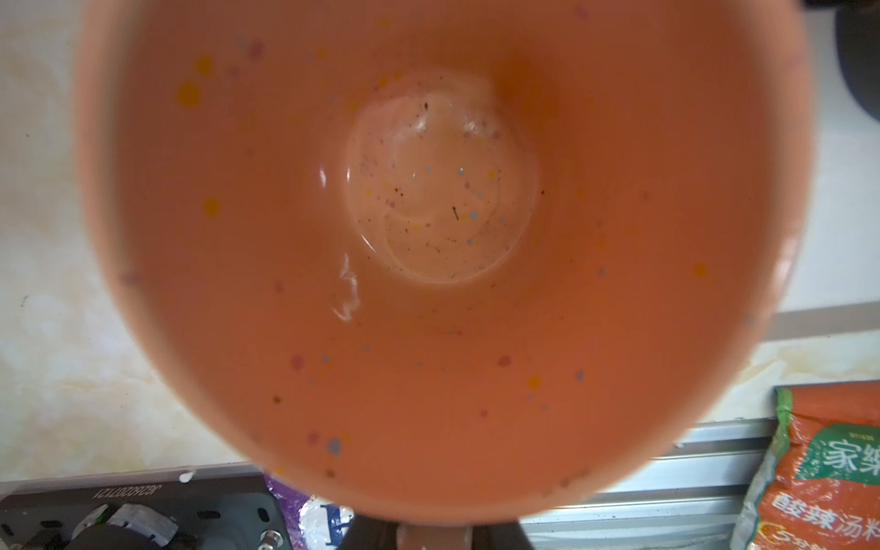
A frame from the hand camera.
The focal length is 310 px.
On the wrist cam picture, the peach-orange mug is away from where the fingers aim, vertically, by 4.8 cm up.
Measured left/right from the fingertips, the peach-orange mug sits 0.4 cm to the right.
